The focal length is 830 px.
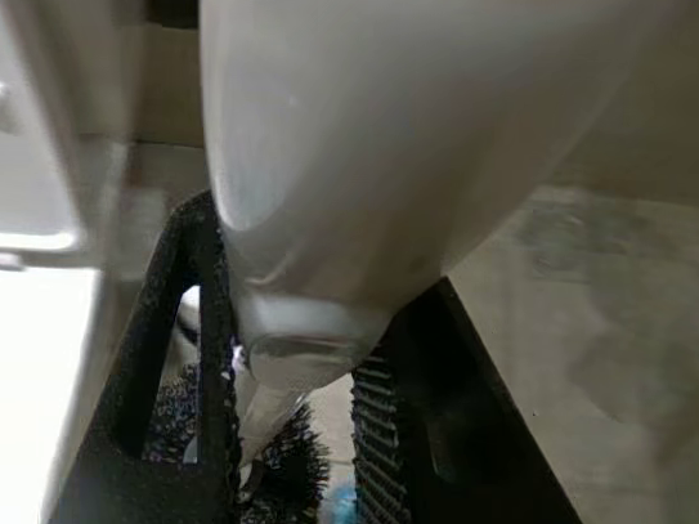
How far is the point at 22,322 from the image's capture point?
488 millimetres

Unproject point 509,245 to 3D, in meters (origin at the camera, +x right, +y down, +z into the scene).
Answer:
(0.183, -0.020, 1.030)

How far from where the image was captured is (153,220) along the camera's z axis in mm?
956

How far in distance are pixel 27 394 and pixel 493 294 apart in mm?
638

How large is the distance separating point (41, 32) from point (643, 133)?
72.3 centimetres

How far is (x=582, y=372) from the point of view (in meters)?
0.978

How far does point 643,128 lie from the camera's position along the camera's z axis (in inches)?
36.27

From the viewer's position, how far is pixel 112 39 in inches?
17.19

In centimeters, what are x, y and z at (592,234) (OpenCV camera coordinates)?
(28.4, -3.2, 105.6)

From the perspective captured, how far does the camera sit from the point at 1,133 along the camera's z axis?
381 mm

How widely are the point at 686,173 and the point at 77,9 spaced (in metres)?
0.799

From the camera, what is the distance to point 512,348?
976mm

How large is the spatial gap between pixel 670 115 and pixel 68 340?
661mm

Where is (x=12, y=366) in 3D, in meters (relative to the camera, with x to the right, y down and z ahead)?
(-0.204, 0.063, 0.479)

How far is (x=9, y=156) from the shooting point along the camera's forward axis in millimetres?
397

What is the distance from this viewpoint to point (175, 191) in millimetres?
980
